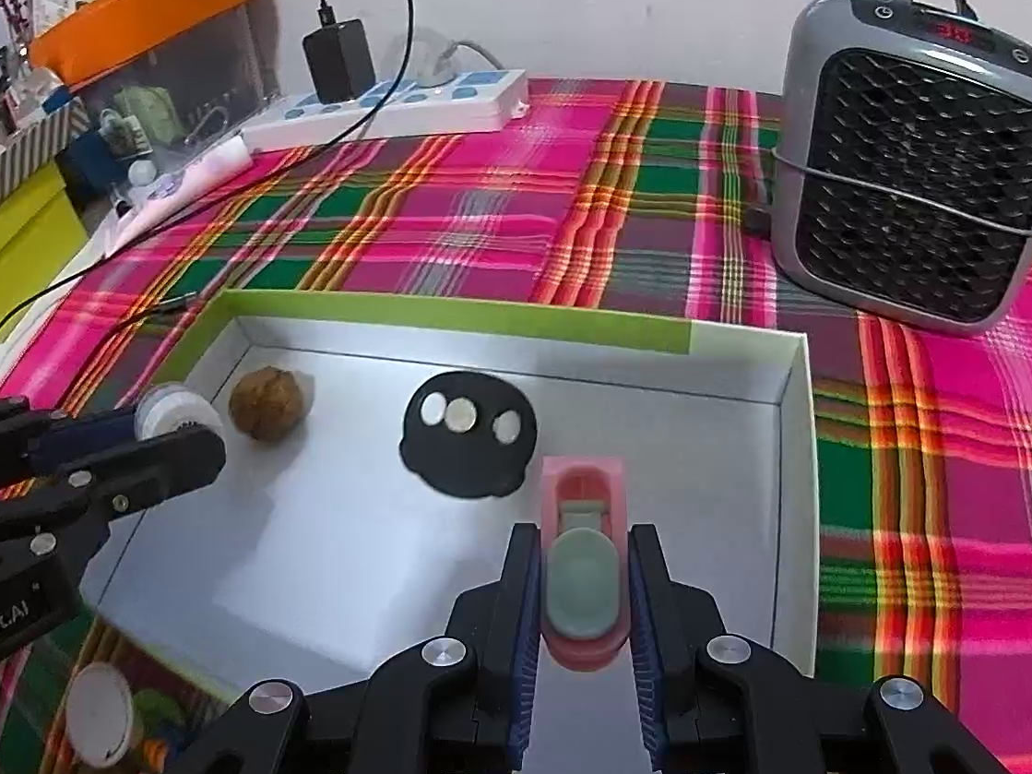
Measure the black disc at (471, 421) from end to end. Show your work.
Real span: about 4.1 cm
Edge pixels: (453, 497), (484, 372)
Span in pixels = sqrt((484 - 453)^2 + (497 - 372)^2) = 129 px
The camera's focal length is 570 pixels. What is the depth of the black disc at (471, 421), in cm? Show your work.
Distance from the camera = focal length * real span / span in pixels = 570 * 4.1 / 129 = 18.1 cm
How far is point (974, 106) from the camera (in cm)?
13.9
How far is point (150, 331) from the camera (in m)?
0.261
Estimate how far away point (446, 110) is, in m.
0.361
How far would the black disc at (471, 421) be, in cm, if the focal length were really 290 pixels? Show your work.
Distance from the camera = focal length * real span / span in pixels = 290 * 4.1 / 129 = 9.2 cm
